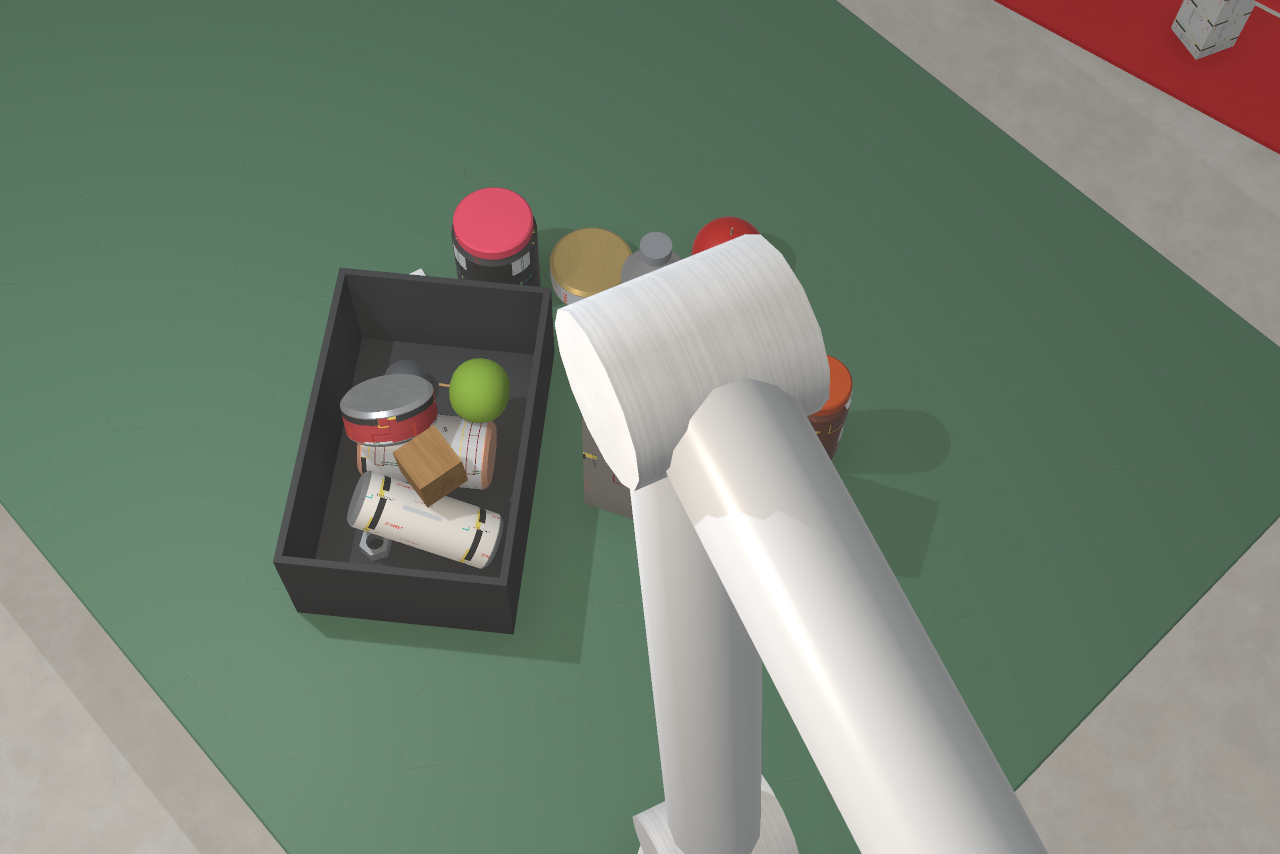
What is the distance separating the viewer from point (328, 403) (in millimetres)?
1435

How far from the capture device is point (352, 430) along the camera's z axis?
54.48 inches

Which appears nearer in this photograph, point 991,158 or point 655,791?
point 655,791

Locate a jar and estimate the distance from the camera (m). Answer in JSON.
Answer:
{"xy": [496, 238], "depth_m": 1.468}

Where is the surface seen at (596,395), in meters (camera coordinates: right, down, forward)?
(-0.020, -0.015, 0.714)

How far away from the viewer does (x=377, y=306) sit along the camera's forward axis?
1.50 meters

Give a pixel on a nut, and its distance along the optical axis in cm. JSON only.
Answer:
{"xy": [374, 552], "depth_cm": 143.3}

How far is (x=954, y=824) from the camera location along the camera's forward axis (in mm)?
627

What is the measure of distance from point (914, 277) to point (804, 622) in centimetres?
100.0

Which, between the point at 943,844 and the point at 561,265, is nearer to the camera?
the point at 943,844

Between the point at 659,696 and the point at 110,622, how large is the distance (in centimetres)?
67.0

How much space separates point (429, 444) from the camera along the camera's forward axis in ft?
4.47

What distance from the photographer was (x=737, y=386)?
27.16 inches

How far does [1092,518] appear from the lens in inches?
58.39

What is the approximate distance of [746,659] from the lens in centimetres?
91.1

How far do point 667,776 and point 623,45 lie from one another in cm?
95.4

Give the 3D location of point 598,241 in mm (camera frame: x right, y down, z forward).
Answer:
(-42, -189, 1576)

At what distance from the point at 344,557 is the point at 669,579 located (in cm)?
68.2
